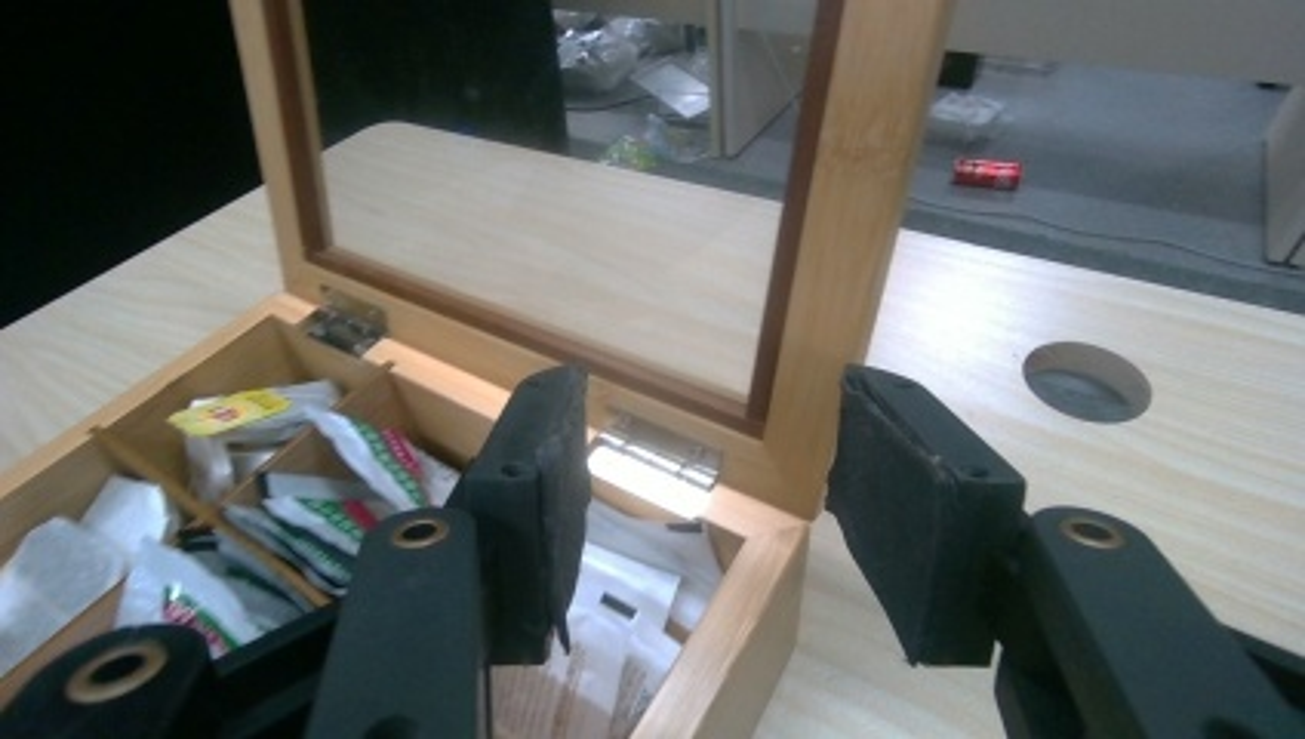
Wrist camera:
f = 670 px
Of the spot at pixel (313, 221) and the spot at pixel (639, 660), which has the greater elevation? The spot at pixel (313, 221).
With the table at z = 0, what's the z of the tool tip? ~0.142 m.
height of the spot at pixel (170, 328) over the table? ~0.000 m.
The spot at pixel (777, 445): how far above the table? ~0.090 m.
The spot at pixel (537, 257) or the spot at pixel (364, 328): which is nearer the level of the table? The spot at pixel (364, 328).
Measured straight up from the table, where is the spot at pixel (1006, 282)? ~0.000 m.
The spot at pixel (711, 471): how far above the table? ~0.076 m.
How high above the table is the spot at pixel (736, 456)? ~0.083 m.
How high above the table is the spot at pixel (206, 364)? ~0.072 m.
